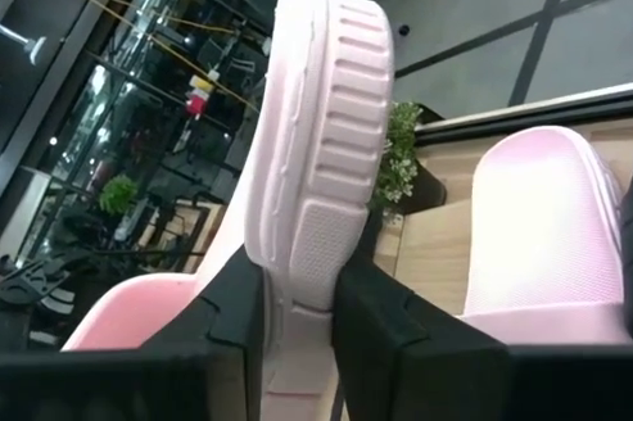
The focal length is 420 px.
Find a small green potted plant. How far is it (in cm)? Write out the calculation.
Location: (117, 195)
Endpoints: (107, 213), (127, 177)
Size in the image = √((127 − 107)² + (213 − 177)²) = 41 px
Actual size ≈ 23.1 cm
Depth = focal length × actual size / size in the image = 420 × 23.1 / 41 = 236.6 cm
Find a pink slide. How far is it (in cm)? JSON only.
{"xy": [545, 288], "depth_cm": 21.8}
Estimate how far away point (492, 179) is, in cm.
27.9
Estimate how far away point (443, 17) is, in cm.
246.2
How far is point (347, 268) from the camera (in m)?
0.09
